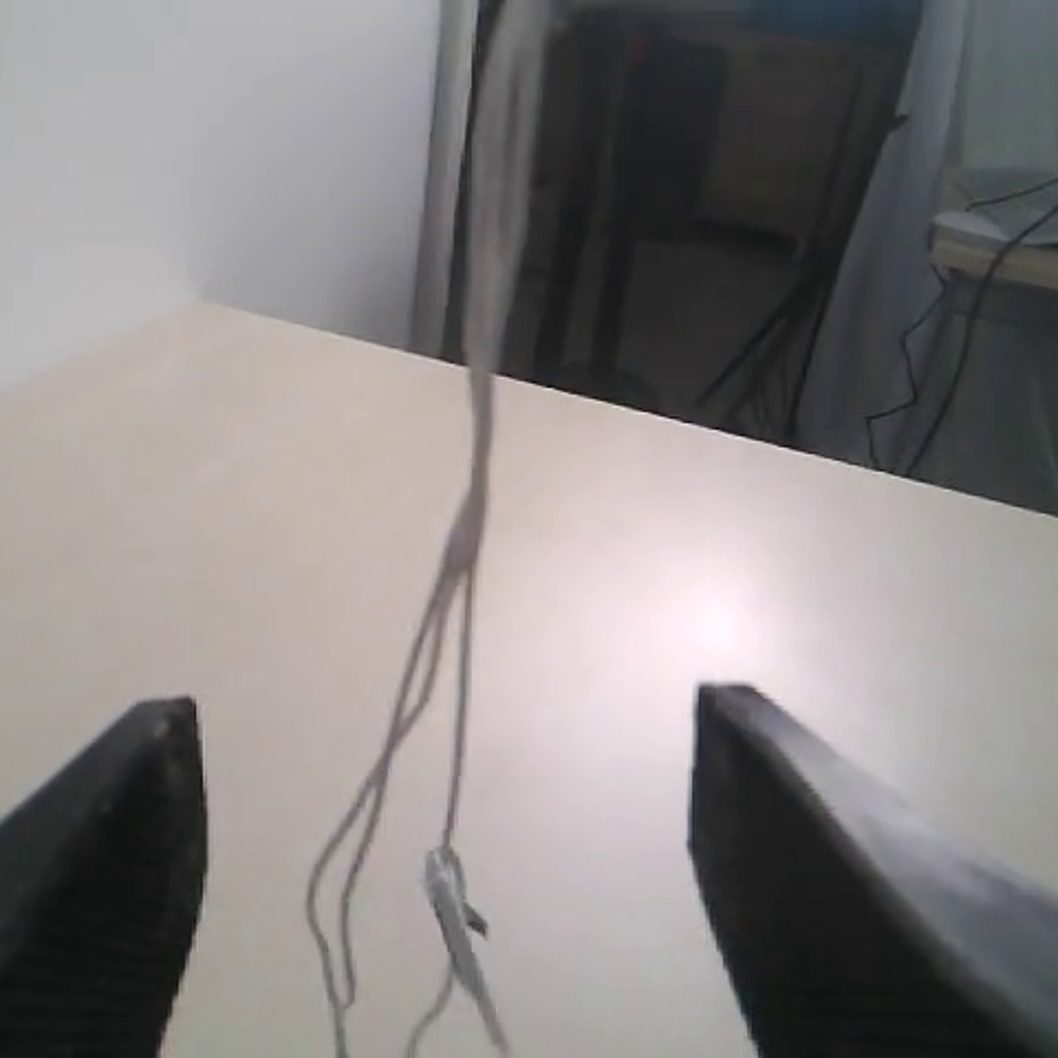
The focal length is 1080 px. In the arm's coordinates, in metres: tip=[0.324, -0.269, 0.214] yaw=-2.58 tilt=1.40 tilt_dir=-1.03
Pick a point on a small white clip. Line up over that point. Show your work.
Small white clip: at (459, 920)
Going straight down, the gripper lands: below the picture
Offset right in the picture ~ 0.051 m
Offset up in the picture ~ 0.186 m
Picture right, in the arm's axes = (cos(yaw), sin(yaw)) = (cos(-2.58), sin(-2.58)) = (-0.846, -0.533)
Picture up, in the arm's axes = (-sin(yaw), cos(yaw)) = (0.533, -0.846)
Move = offset right * picture right + offset up * picture up = 0.051 * (-0.846, -0.533) + 0.186 * (0.533, -0.846) = (0.056, -0.185) m
Goal = tip + move = (0.324, -0.269) + (0.056, -0.185) = (0.380, -0.454) m
Distance to move = sqrt(0.056**2 + (-0.185)**2) = 0.193 m
Already lined up (within 0.02 m)? 0.193 >= 0.02, so no
